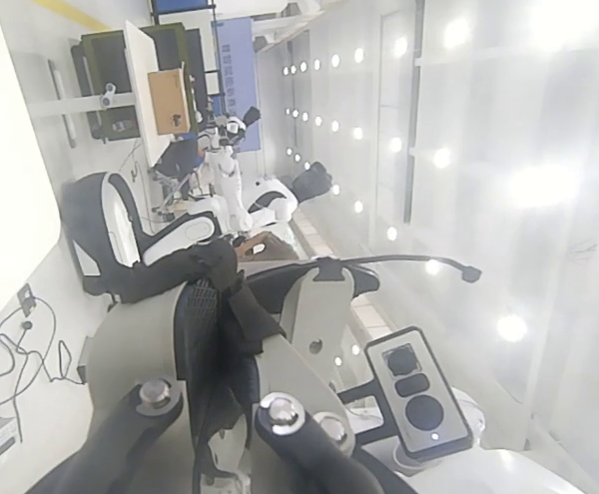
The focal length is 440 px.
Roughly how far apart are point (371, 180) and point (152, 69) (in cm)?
538.8

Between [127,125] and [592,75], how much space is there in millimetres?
3884

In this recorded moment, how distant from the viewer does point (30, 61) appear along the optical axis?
225.0cm

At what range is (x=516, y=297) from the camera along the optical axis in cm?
510.9

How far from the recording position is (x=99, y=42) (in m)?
2.822

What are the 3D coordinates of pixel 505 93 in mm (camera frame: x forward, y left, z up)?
(5174, -2011, 1504)

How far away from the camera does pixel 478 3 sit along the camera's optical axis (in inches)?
214.79

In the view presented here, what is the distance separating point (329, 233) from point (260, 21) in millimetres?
3302

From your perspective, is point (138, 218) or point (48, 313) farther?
point (138, 218)

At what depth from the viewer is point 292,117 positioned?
7.309m

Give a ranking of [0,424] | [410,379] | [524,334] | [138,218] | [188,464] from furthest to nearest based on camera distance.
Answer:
[524,334] → [138,218] → [0,424] → [410,379] → [188,464]

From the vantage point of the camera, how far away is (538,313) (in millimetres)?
4897

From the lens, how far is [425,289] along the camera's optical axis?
6363 mm

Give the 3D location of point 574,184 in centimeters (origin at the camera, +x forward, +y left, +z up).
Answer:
(454.8, -238.4, 50.6)

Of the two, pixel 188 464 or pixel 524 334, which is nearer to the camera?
pixel 188 464

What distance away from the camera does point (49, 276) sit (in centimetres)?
202.3

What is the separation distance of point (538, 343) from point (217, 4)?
5.868 metres

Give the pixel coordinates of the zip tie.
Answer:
[470,273]
